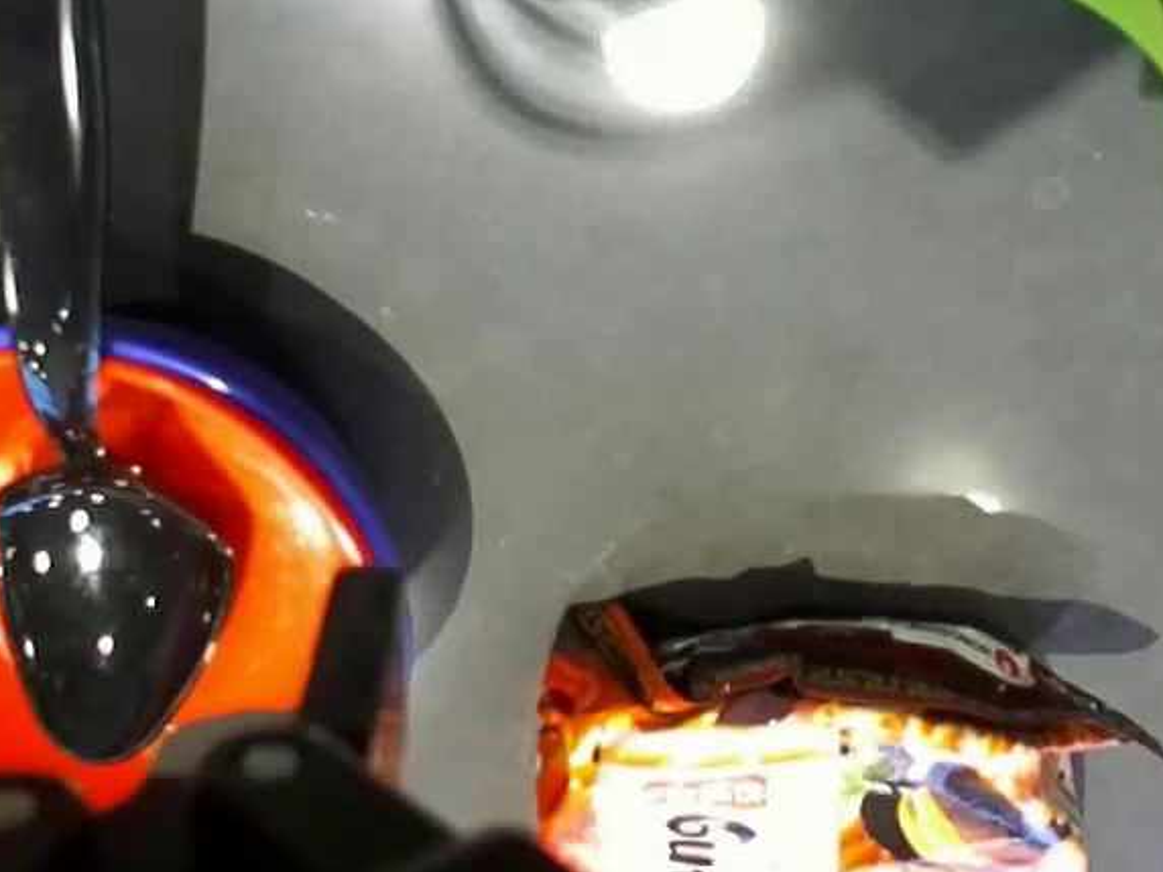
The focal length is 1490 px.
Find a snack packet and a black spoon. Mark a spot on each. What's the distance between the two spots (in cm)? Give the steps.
Snack packet: pixel (804, 767), depth ≈ 32.6 cm
Black spoon: pixel (116, 574), depth ≈ 32.1 cm
Difference across the image ≈ 15.5 cm
Depth difference = 32.6 − 32.1 = 0.5 cm
Total distance = √(difference across the image² + depth difference²) = √(15.5² + 0.5²) = 15.5 cm
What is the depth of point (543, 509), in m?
0.351
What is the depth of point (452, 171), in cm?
31.0
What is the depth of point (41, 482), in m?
0.317
